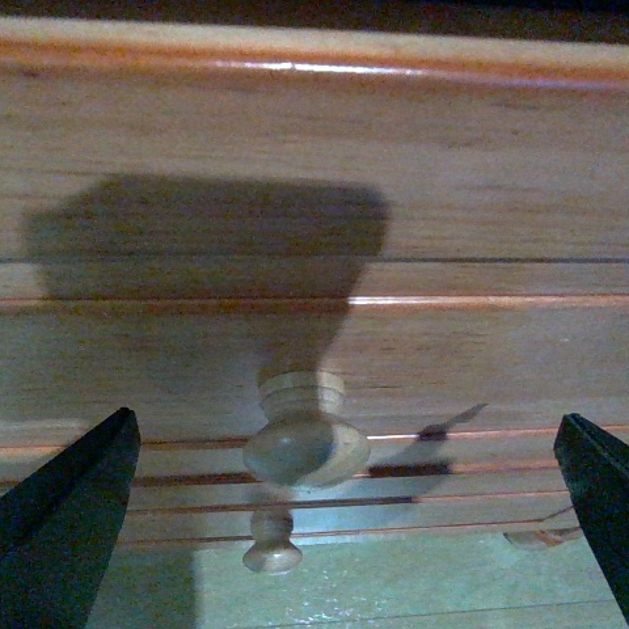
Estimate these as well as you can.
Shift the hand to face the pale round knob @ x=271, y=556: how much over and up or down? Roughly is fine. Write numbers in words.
two centimetres to the left, thirteen centimetres down
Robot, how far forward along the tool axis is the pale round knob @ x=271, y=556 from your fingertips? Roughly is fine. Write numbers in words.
six centimetres
